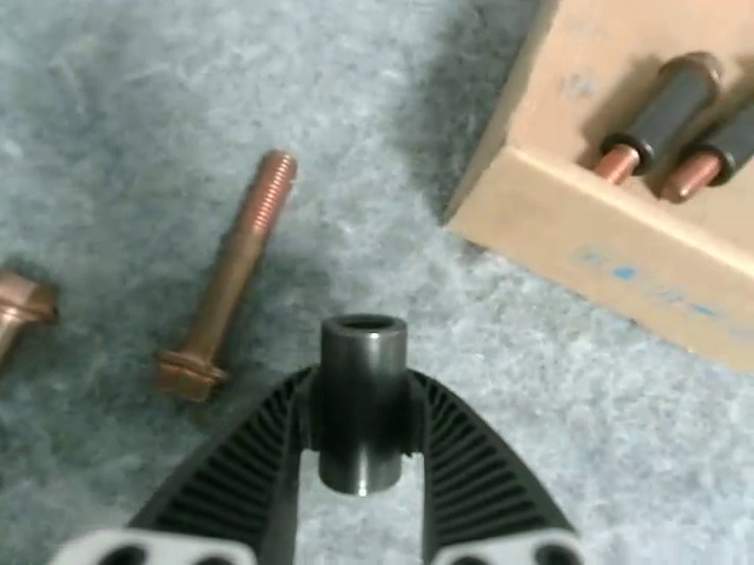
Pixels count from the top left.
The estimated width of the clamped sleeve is 22 millimeters.
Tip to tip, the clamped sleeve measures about 38 millimeters.
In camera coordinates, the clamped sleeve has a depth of 108 millimeters.
